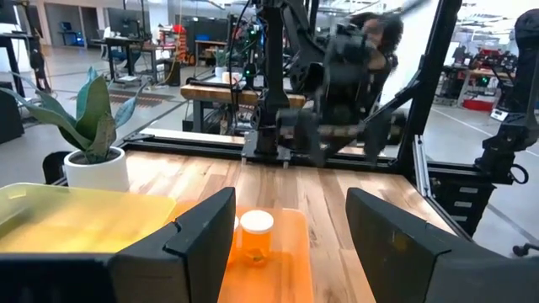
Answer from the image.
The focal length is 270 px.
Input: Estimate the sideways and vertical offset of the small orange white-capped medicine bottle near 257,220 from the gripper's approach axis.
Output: Move the gripper 0.030 m to the left and 0.161 m down.
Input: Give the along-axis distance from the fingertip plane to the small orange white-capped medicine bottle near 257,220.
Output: About 0.228 m along the axis.
